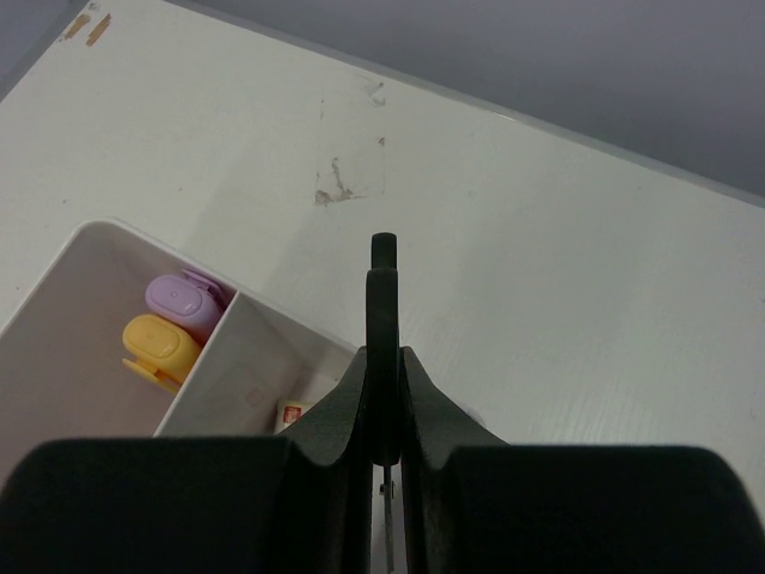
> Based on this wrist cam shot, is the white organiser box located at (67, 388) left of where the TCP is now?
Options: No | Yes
Yes
